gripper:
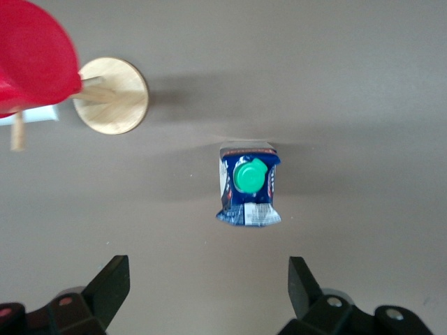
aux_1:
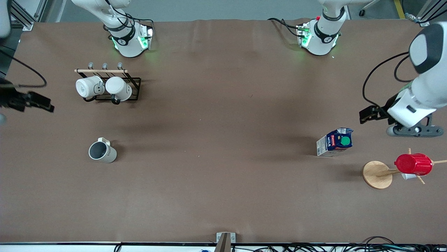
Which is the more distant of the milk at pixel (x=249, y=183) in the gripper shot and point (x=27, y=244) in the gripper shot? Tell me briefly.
Point (x=27, y=244) in the gripper shot.
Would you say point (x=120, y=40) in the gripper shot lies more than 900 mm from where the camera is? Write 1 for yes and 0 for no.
0
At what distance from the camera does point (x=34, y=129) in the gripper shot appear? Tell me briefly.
Maybe 466 mm.
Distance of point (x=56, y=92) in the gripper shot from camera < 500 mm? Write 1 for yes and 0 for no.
1
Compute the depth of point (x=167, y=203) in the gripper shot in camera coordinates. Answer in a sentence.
It's about 486 mm away.
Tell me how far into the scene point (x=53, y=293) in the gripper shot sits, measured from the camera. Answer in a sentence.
Point (x=53, y=293) in the gripper shot sits about 527 mm away.
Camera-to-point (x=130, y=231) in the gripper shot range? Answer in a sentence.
It's roughly 498 mm from the lens.
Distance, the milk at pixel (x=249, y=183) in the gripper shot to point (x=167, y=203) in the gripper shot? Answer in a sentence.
They're about 255 mm apart.
